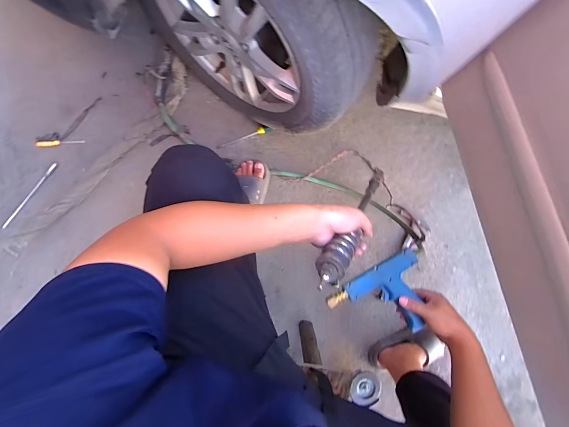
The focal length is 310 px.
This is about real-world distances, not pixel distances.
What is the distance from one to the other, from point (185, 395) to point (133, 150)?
2.841 ft

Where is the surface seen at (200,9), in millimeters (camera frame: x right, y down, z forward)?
(-178, -431, 644)

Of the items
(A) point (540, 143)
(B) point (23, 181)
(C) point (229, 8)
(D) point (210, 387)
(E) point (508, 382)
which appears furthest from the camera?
(E) point (508, 382)

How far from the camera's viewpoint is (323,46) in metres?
0.520

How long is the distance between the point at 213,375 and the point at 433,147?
104.7 centimetres

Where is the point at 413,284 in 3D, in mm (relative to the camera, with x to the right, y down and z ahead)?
(429, 238, 1017)

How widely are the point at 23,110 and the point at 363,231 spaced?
39.64 inches

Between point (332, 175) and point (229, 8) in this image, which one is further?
point (332, 175)

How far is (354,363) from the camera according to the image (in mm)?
958

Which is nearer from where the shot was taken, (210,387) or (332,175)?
(210,387)

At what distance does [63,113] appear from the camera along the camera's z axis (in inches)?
35.85

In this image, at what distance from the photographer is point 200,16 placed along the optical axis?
667mm

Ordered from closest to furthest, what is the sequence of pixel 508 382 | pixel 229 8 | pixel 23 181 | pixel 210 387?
pixel 210 387 < pixel 229 8 < pixel 23 181 < pixel 508 382

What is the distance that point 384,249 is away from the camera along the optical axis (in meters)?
1.016

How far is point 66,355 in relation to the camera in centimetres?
17.6

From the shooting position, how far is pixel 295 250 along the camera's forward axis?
975 mm

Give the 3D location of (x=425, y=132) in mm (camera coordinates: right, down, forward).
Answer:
(491, -282, 1059)

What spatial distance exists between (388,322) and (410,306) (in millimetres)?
419

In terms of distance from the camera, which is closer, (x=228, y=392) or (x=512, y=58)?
(x=228, y=392)

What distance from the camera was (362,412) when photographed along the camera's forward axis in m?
0.593

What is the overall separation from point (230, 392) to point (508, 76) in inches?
26.25

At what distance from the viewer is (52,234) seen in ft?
3.004

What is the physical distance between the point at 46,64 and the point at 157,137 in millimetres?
363
